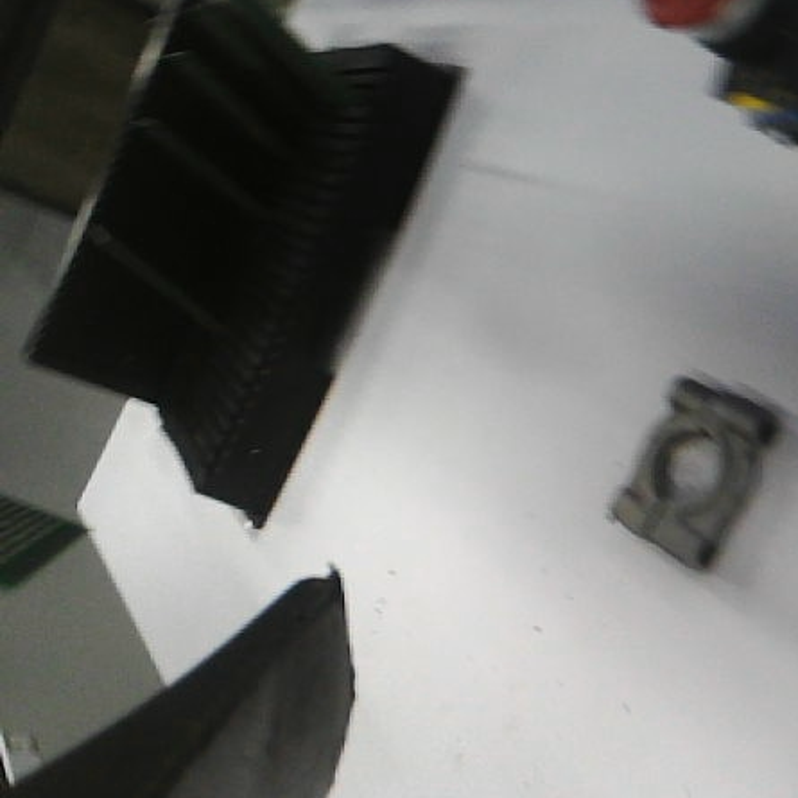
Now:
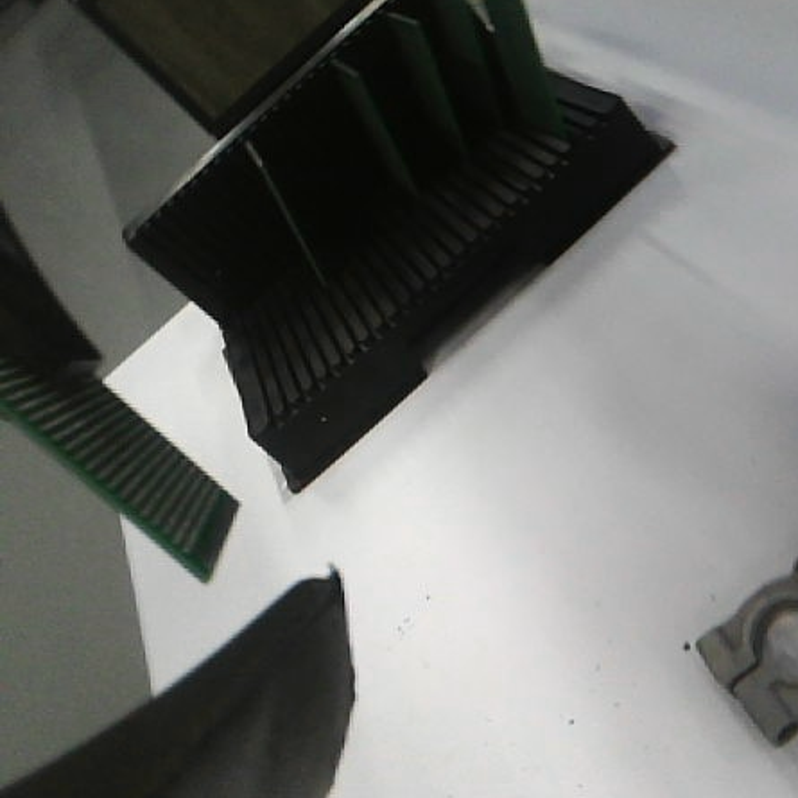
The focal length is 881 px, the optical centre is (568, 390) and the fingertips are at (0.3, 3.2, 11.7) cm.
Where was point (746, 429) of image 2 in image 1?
[603, 299]
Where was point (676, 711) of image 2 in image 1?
[618, 580]
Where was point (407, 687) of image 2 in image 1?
[396, 660]
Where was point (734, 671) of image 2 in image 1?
[644, 520]
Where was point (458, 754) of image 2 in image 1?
[454, 700]
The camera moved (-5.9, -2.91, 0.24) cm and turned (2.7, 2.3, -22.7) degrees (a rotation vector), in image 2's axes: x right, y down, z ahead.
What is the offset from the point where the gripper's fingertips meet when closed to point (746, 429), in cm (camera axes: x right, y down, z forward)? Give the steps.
Same point in image 1: (603, 299)
Lens distortion: small
Without the rotation = (603, 299) rotated by (-2.7, -2.3, 22.7) degrees = (593, 353)
Parallax in x = 593 - 746 = -153 px
Pixels from centre = 593 - 568 = 25 px
Depth = (focal length × move right - pixels from centre × move ahead) / parallax = (881 × (-5.9) - 25 × 0.24) / (-153) = (-5197.9 - 6) / (-153) = -5203.9 / (-153) = 34.0 cm
Right of the camera = (x - centre x) × depth / focal length = (746 - 568) × 34.0 / 881 = 6.9 cm
Down from the camera = (y - centre y) × depth / focal length = (429 - 390) × 34.0 / 881 = 1.5 cm
From the fingertips = (right, down, depth) - fingertips = (6.9, 1.5, 34.0) - (0.3, 3.2, 11.7) = (6.6, -1.7, 22.3) cm
If I closed now, would that point be between the fingertips? no
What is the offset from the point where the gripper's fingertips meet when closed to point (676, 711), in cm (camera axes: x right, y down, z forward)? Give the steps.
Same point in image 1: (618, 580)
Lens distortion: small
Without the rotation = (618, 580) rotated by (-2.7, -2.3, 22.7) degrees = (498, 621)
Parallax in x = 498 - 676 = -178 px
Pixels from centre = 498 - 568 = -70 px
Depth = (focal length × move right - pixels from centre × move ahead) / parallax = (881 × (-5.9) - (-70) × 0.24) / (-178) = (-5197.9 - (-16.8)) / (-178) = -5181.1 / (-178) = 29.1 cm
Right of the camera = (x - centre x) × depth / focal length = (676 - 568) × 29.1 / 881 = 3.6 cm
Down from the camera = (y - centre y) × depth / focal length = (711 - 390) × 29.1 / 881 = 10.6 cm
From the fingertips = (right, down, depth) - fingertips = (3.6, 10.6, 29.1) - (0.3, 3.2, 11.7) = (3.3, 7.4, 17.4) cm
If I closed now, would that point be between the fingertips? no
